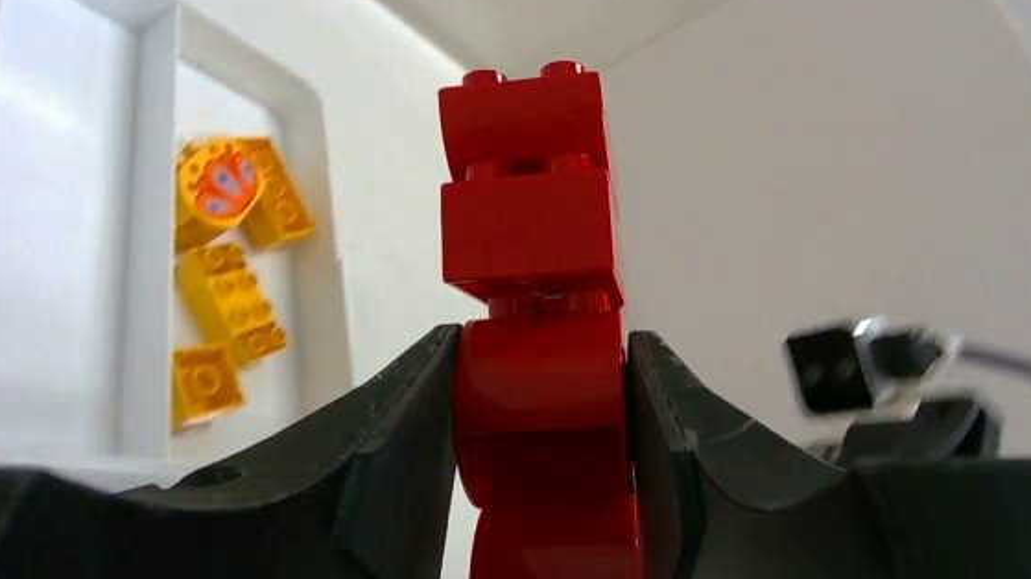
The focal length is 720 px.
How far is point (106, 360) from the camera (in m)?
0.307
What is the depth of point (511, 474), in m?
0.132
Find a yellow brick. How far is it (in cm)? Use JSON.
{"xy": [205, 388], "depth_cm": 32.5}
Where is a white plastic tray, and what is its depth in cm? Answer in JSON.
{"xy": [107, 70], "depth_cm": 37.2}
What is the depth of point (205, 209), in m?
0.350
